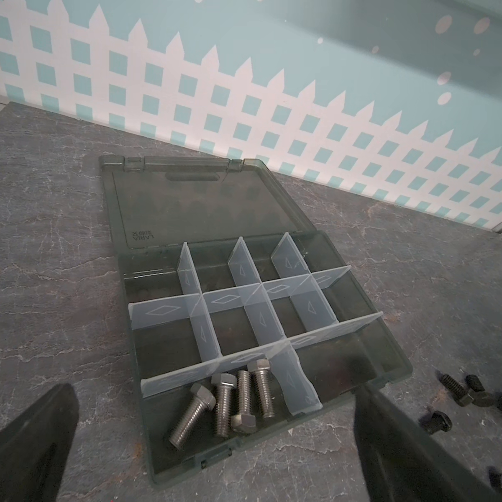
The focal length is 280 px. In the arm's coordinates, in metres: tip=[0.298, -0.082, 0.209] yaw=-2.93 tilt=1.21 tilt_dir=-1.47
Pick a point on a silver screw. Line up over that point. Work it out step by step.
Silver screw: pixel (202, 401)
Spot straight below the gripper: (153, 461)
Offset right in the picture ≈ 0.044 m
Offset up in the picture ≈ 0.046 m
Picture right, in the arm's axes = (cos(yaw), sin(yaw)) = (cos(-2.93), sin(-2.93)) = (-0.978, -0.210)
Picture up, in the arm's axes = (-sin(yaw), cos(yaw)) = (0.210, -0.978)
Move = offset right × picture right + offset up × picture up = 0.044 × (-0.978, -0.210) + 0.046 × (0.210, -0.978) = (-0.033, -0.054) m
Goal = tip + move = (0.298, -0.082) + (-0.033, -0.054) = (0.265, -0.136) m
Length of the move = √((-0.033)² + (-0.054)²) = 0.063 m
Lined up before moving (within 0.02 m)? 0.063 ≥ 0.02, so no
